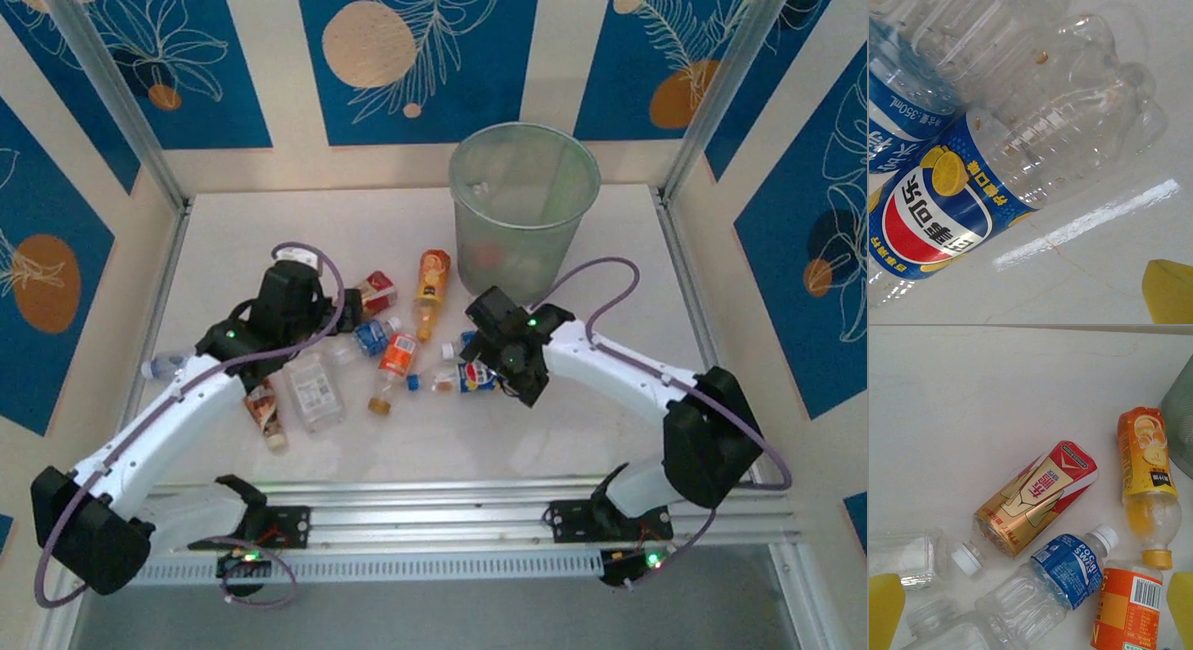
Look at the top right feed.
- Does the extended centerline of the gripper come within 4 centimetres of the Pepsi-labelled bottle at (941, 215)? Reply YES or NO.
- YES
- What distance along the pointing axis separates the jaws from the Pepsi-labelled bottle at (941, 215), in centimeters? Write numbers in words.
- three centimetres
